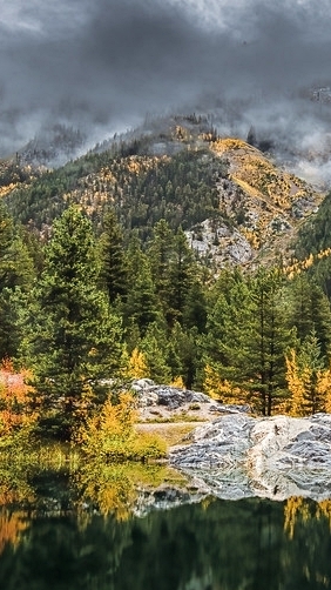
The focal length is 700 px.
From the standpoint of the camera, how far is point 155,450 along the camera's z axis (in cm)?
5722

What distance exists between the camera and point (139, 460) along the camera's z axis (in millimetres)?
55813

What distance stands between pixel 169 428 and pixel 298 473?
43.4ft

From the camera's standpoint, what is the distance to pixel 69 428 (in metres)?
57.1

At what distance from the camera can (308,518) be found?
37.5m

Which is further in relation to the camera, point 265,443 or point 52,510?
point 265,443

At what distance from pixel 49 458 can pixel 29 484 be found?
610 centimetres

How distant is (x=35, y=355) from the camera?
189 feet

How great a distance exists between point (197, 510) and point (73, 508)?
7.25 meters

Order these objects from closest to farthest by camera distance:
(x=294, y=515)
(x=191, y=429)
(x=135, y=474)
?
(x=294, y=515)
(x=135, y=474)
(x=191, y=429)

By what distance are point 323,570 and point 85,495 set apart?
74.9 ft

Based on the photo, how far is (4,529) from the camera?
111 ft

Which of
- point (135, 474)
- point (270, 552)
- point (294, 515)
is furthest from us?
point (135, 474)

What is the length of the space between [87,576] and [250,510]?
16.6 meters

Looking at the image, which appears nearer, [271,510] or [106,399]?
[271,510]

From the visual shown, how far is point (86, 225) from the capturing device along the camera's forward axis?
5926 centimetres

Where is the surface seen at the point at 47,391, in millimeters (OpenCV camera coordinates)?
(-9271, 8047, 56316)

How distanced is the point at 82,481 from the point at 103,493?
175 inches

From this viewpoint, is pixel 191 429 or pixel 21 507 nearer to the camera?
pixel 21 507

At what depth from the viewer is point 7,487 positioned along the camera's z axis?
4757 cm

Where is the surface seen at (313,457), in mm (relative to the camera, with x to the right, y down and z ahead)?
(12932, 14438, 58880)

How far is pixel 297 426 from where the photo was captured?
212 ft

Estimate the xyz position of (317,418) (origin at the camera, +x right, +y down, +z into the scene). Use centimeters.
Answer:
(1491, 1244, 6670)
